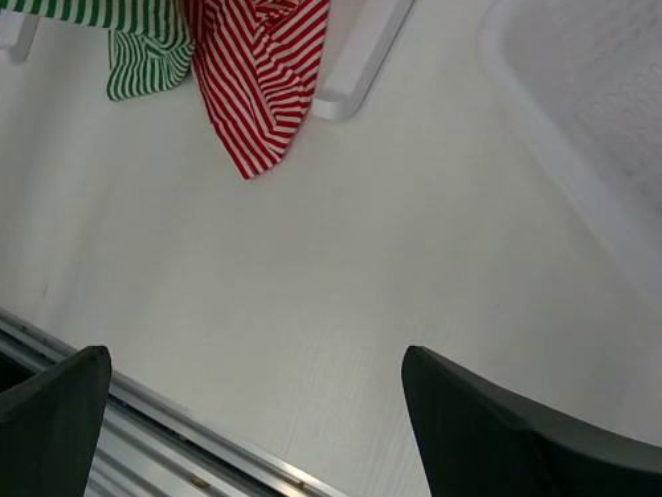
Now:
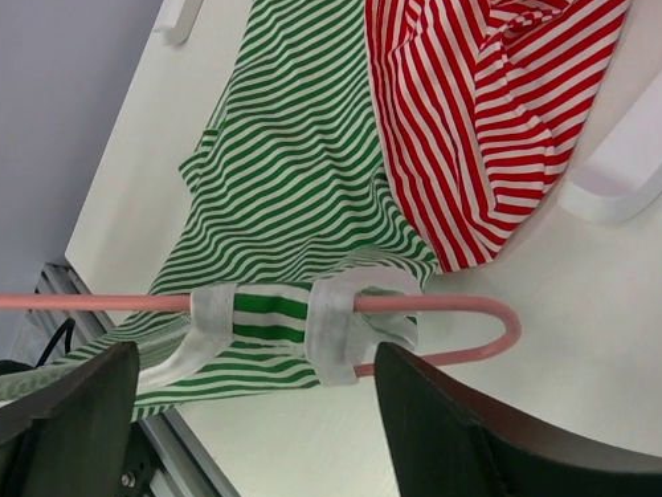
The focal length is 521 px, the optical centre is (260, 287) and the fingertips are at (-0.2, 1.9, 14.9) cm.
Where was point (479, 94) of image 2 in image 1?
[258, 63]
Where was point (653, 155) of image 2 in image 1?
[352, 78]
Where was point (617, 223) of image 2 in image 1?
[346, 118]
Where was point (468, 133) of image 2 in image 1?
[254, 87]
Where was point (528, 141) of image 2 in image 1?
[289, 85]
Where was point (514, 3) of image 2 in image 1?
[266, 5]
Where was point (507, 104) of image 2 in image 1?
[274, 65]
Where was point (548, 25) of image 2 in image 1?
[288, 18]
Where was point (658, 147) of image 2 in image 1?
[354, 73]
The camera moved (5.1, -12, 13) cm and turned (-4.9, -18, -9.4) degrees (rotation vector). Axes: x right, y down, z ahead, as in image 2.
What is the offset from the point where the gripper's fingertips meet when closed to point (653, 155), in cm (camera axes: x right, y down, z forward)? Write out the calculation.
In image 1: (352, 78)
Lens distortion: small
With the camera's turn undone = (352, 78) rotated by (4.9, 18, 9.4) degrees = (590, 29)
Disparity in y = 29 − 155 = -126 px
Pixels from centre = 29 − 287 = -258 px
Depth = (focal length × move down − pixels from centre × move ahead) / disparity = (521 × (-12) − (-258) × 13) / (-126) = (-6252 − (-3354)) / (-126) = -2898 / (-126) = 23.0 cm
Right of the camera ≈ 17.6 cm
Down from the camera ≈ -5.9 cm
From the fingertips = (right, down, depth) − fingertips = (17.6, -5.9, 23.0) − (-0.2, 1.9, 14.9) = (17.8, -7.8, 8.1) cm
Between the fingers? no
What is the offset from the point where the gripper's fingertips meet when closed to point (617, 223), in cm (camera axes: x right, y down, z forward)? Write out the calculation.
In image 1: (346, 118)
Lens distortion: small
With the camera's turn undone = (346, 118) rotated by (4.9, 18, 9.4) degrees = (572, 77)
Disparity in y = 77 − 223 = -146 px
Pixels from centre = 77 − 287 = -210 px
Depth = (focal length × move down − pixels from centre × move ahead) / disparity = (521 × (-12) − (-210) × 13) / (-146) = (-6252 − (-2730)) / (-146) = -3522 / (-146) = 24.1 cm
Right of the camera ≈ 16.8 cm
Down from the camera ≈ -3.0 cm
From the fingertips = (right, down, depth) − fingertips = (16.8, -3.0, 24.1) − (-0.2, 1.9, 14.9) = (17.0, -4.9, 9.2) cm
Between the fingers? no
